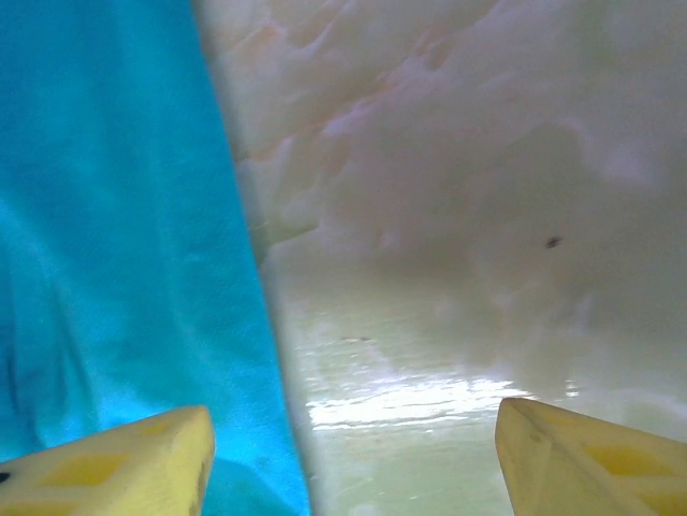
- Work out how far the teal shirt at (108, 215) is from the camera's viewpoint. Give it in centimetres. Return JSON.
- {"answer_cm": 14.6}
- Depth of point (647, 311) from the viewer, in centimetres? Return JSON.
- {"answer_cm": 10.9}
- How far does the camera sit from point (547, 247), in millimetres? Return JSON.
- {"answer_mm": 113}
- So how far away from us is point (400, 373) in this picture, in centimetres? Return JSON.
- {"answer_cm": 13.1}
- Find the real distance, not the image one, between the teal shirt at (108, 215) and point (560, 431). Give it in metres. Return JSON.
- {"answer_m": 0.148}
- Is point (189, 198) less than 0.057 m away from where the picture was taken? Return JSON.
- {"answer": false}
